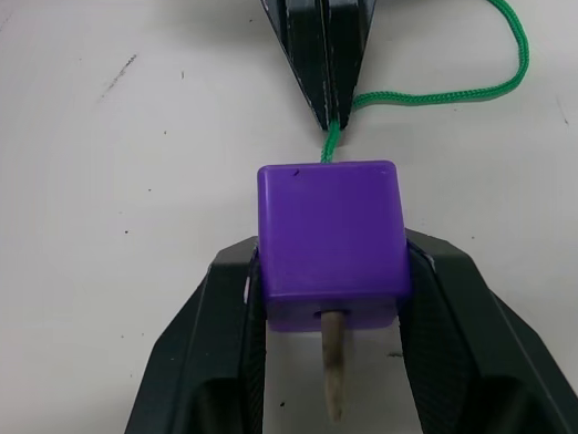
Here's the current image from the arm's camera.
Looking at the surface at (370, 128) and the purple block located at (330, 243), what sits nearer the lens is the purple block located at (330, 243).
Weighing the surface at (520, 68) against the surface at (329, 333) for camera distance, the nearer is the surface at (329, 333).
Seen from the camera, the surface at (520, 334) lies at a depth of 64 mm.
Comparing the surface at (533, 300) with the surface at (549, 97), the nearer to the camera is the surface at (533, 300).
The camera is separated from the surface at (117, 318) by 106 mm.
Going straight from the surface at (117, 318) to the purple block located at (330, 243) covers 59 mm.
